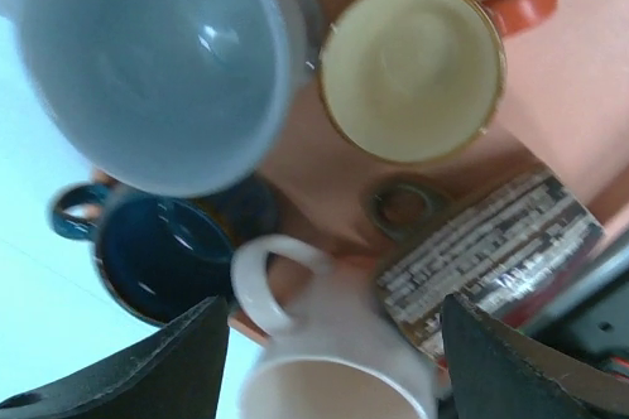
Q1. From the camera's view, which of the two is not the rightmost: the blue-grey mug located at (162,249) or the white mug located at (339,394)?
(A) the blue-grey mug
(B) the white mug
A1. A

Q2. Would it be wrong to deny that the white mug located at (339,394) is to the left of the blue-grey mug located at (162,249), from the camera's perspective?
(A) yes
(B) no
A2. B

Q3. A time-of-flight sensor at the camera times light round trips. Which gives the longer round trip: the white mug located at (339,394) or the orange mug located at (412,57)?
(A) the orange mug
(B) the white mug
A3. B

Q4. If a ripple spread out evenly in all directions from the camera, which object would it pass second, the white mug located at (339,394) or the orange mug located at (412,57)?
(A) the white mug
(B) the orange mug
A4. A

